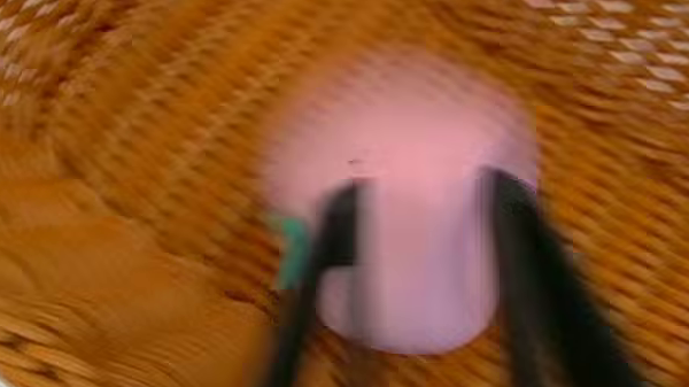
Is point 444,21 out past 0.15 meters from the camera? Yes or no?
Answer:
yes
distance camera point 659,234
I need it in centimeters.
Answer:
around 26.3 centimeters
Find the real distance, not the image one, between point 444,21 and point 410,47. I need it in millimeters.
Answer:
around 17 millimeters
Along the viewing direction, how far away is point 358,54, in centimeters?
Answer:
around 27.8 centimeters
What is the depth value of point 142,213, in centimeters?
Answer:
around 25.8 centimeters
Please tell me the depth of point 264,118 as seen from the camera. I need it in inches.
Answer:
around 10.6 inches
